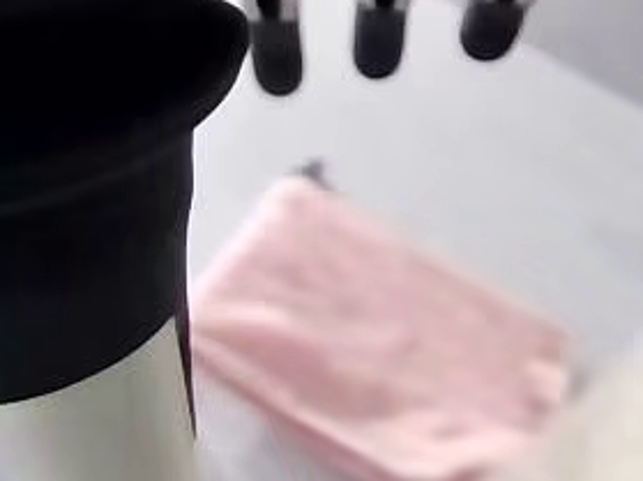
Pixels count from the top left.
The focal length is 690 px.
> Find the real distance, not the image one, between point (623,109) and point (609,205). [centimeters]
27.6 cm
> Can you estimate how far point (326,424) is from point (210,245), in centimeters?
26.0 cm
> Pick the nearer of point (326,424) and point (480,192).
point (326,424)
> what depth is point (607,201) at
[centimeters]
100.2 cm
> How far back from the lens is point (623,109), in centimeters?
117.2 cm
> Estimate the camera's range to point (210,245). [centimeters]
80.2 cm
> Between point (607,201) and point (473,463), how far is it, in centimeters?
52.7 cm
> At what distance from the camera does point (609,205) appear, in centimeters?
99.5 cm
